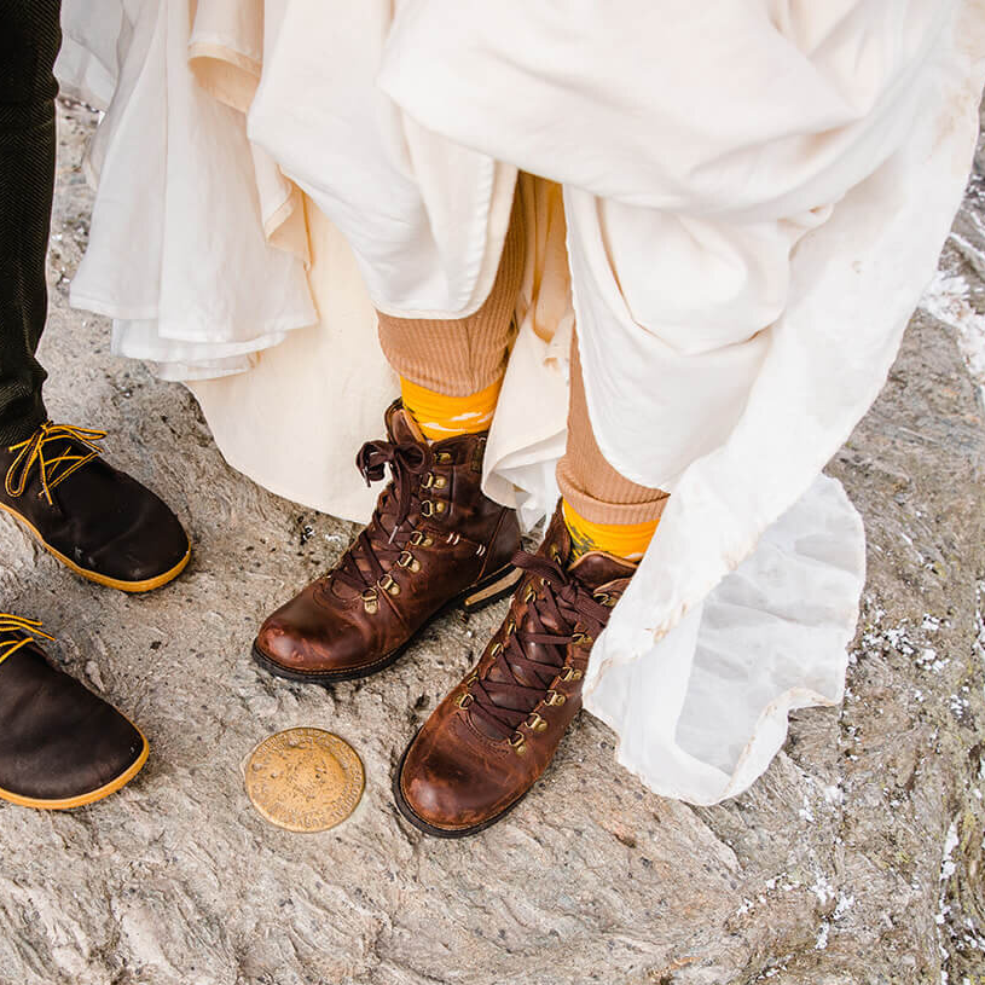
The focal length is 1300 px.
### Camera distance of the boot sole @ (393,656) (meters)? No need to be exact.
1.00

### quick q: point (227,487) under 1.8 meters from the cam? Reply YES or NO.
YES

